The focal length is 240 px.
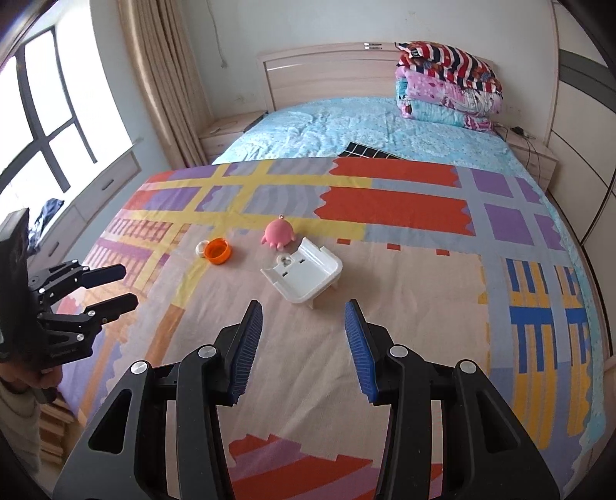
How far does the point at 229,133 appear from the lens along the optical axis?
1.552m

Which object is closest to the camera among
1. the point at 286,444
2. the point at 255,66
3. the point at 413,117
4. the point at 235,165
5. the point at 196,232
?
the point at 286,444

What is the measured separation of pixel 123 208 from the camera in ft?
1.311

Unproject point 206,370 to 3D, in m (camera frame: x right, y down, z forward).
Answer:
(-0.033, 0.038, 0.064)

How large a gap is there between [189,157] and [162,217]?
1.590m

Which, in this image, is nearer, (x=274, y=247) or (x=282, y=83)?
(x=274, y=247)

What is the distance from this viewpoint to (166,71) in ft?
3.626

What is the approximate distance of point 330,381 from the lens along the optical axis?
0.155 m

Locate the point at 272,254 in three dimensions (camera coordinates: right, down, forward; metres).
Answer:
(-0.037, 0.003, 0.243)

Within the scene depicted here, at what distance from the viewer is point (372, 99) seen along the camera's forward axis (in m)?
1.423

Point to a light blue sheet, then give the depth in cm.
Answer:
[347,127], 109.6 cm

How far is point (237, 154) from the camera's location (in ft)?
3.689

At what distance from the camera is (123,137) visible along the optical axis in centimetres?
113.2

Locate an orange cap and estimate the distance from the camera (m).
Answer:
[218, 250], 0.256 m

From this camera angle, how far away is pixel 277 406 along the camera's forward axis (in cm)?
14.8

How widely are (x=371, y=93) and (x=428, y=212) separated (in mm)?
1681

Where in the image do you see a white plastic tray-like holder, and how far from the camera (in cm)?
(304, 270), 20.4 cm

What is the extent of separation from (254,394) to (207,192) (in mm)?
309

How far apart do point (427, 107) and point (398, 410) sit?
1463 mm

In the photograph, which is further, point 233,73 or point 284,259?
point 233,73
